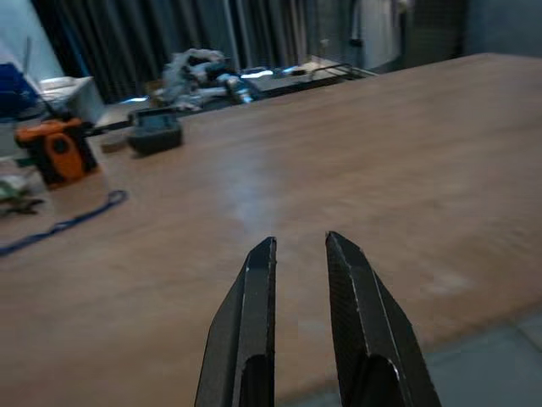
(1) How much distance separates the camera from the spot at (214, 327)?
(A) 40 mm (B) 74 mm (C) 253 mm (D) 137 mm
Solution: (B) 74 mm
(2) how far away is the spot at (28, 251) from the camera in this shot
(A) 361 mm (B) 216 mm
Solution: (A) 361 mm
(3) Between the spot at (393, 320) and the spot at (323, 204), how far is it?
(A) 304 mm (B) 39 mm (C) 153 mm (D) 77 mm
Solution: (A) 304 mm
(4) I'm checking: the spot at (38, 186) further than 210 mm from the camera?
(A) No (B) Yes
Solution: (B) Yes
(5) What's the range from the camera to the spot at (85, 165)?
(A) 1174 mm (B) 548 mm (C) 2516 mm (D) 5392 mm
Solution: (B) 548 mm
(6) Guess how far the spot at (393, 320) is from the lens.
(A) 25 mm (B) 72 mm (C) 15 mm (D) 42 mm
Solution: (B) 72 mm
